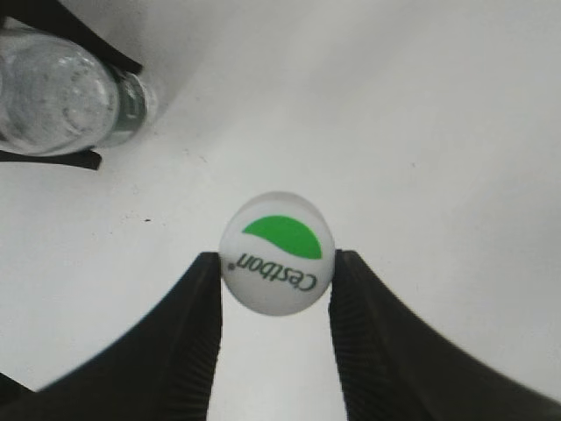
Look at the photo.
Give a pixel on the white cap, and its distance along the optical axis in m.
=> <277, 253>, 0.112 metres
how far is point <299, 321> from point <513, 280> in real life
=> It's about 0.162 metres.
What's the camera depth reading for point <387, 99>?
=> 0.301 metres, roughly.
